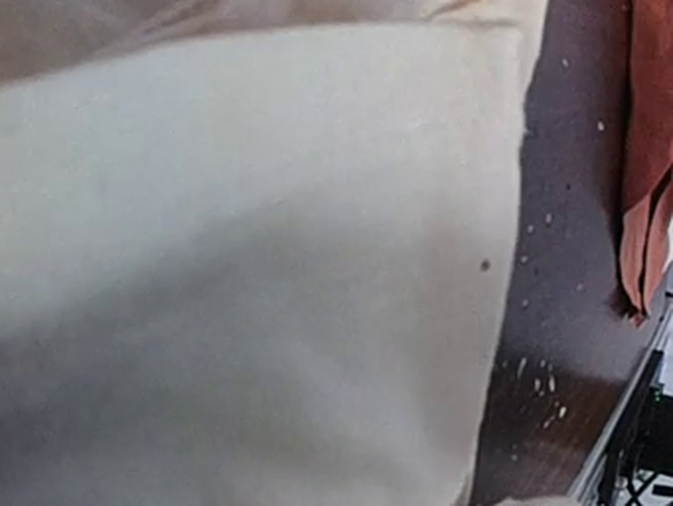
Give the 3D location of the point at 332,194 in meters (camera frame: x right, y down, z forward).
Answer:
(0.000, -0.008, 0.086)

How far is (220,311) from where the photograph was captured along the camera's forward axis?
0.07 metres

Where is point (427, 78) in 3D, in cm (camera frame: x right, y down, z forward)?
(1.4, -2.6, 9.7)

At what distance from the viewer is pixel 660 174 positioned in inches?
11.56

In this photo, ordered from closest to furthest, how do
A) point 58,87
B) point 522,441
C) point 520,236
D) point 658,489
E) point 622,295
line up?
point 58,87 < point 520,236 < point 522,441 < point 622,295 < point 658,489

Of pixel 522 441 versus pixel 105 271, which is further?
pixel 522 441

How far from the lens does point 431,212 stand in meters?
0.10

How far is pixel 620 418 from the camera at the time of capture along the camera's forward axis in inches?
16.66

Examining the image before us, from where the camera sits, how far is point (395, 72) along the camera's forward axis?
0.09 meters

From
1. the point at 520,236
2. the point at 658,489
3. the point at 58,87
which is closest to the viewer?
the point at 58,87

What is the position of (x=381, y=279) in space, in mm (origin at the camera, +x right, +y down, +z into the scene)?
(7, 4, 97)

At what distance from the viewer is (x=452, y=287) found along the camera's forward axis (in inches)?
4.40

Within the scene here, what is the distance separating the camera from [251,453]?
8.0 cm

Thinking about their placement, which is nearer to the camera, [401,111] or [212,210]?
[212,210]

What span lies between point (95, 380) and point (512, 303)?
5.46 inches

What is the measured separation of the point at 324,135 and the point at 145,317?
0.03 m

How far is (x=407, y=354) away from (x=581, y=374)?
20.3 cm

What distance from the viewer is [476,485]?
0.18m

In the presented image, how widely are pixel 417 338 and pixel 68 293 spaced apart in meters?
0.06

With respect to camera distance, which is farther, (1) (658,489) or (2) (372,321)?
(1) (658,489)

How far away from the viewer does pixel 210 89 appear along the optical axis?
0.222 ft
